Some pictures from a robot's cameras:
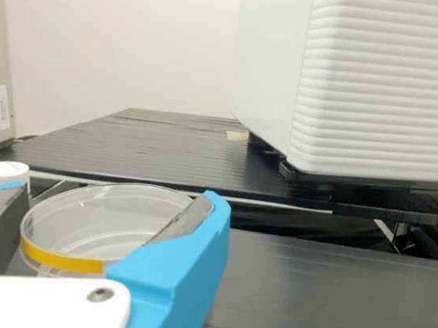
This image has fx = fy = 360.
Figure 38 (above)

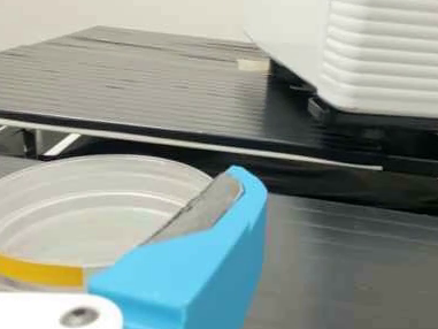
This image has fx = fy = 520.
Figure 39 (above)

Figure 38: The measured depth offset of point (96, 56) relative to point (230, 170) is fifty-five centimetres.
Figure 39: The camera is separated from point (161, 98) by forty-seven centimetres.
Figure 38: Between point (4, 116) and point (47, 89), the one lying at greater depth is point (47, 89).
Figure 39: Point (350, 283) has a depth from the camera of twenty centimetres.
